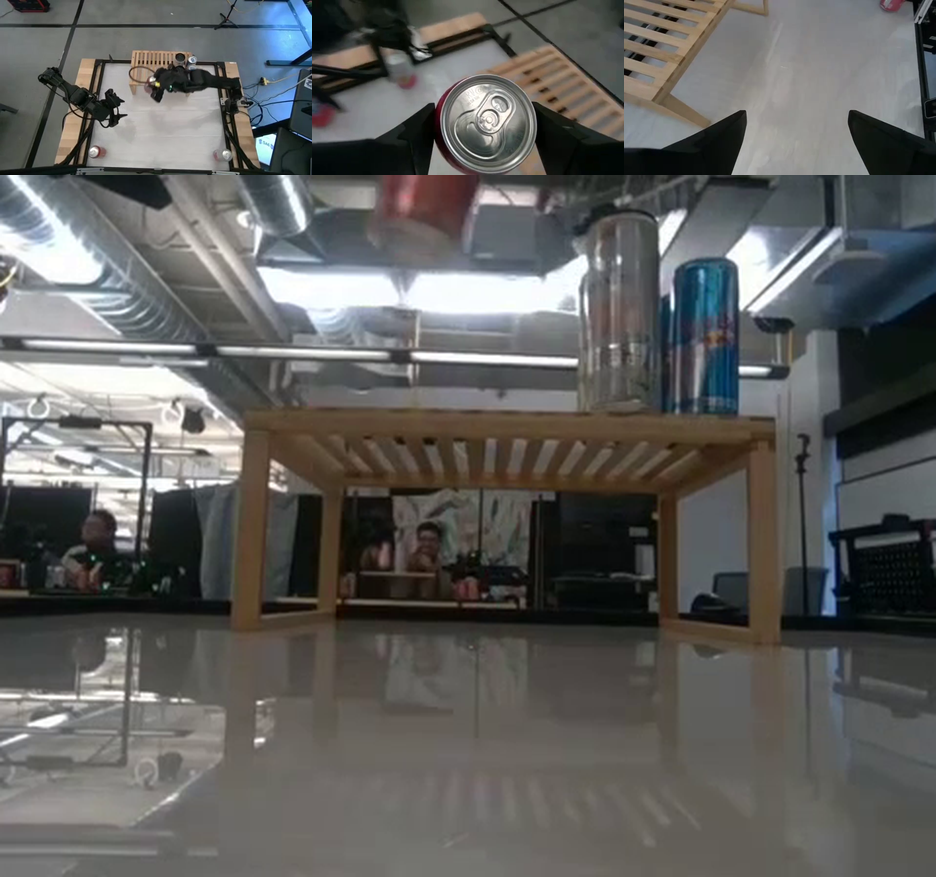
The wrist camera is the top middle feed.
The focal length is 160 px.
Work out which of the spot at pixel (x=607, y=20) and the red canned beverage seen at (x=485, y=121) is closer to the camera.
The red canned beverage seen at (x=485, y=121) is closer.
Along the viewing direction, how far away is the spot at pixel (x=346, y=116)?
18 in.
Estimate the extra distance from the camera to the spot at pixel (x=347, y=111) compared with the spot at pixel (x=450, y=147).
Close to 15 in.
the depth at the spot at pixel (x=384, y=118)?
I'd estimate 18 in.
